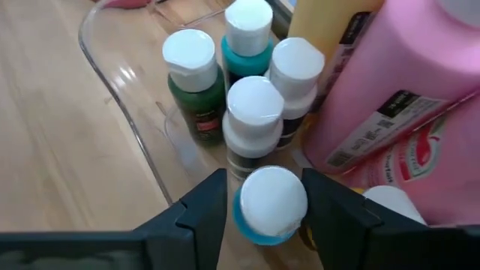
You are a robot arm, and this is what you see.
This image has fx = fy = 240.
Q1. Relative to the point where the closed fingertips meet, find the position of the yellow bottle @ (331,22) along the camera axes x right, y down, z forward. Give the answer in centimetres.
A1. [3.1, -7.3, 0.7]

